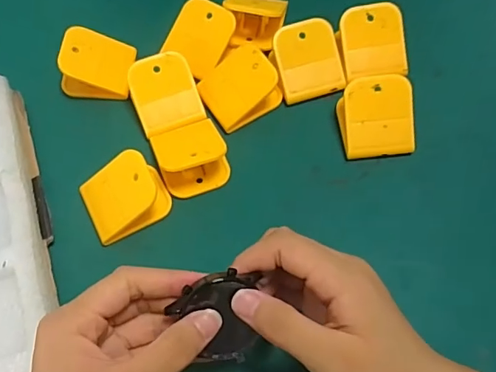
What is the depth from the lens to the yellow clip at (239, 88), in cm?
35.3
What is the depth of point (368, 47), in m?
0.345
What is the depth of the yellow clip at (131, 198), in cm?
32.3
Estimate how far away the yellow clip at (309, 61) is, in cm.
35.7
